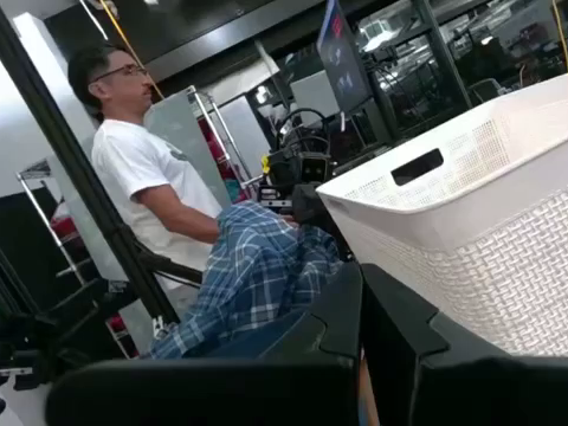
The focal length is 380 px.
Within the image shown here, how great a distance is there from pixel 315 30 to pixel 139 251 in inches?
128.81

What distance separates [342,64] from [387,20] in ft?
7.618

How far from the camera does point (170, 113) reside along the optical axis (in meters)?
2.420

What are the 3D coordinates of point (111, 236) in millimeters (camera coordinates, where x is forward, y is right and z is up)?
(767, -322, -44)

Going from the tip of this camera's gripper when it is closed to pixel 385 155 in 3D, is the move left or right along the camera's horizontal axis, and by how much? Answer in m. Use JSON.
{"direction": "right", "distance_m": 0.123}

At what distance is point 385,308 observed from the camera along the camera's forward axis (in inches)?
2.97

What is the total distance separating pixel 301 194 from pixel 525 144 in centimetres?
31.7

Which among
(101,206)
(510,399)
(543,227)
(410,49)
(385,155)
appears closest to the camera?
(510,399)

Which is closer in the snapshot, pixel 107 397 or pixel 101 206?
pixel 107 397

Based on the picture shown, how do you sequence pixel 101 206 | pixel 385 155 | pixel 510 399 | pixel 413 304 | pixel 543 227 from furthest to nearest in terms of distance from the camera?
pixel 101 206
pixel 385 155
pixel 543 227
pixel 413 304
pixel 510 399

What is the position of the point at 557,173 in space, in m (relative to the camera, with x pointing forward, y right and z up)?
(0.166, 0.128, 0.019)

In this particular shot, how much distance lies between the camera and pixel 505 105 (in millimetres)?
488

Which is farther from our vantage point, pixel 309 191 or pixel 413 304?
pixel 309 191

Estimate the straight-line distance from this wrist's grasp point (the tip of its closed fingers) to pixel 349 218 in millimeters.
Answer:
244

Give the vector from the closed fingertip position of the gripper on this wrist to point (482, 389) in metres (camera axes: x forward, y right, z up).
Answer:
(-0.068, -0.002, 0.000)

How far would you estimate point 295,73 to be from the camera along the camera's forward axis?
3.604 meters

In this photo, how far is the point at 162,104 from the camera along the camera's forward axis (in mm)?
2422

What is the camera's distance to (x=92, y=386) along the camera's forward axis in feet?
0.119

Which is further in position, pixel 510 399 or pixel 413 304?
pixel 413 304

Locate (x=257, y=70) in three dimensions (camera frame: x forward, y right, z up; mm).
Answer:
(3609, -235, 1318)

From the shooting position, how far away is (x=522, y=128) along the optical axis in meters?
0.471

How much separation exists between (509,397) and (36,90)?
0.859m

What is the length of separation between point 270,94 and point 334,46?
7.635 feet

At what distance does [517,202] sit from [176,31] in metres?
3.835

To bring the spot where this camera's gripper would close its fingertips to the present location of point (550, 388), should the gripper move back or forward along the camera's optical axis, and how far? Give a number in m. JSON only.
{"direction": "back", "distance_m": 0.075}

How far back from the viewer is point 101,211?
29.80 inches

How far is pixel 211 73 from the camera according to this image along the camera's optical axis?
143.35 inches
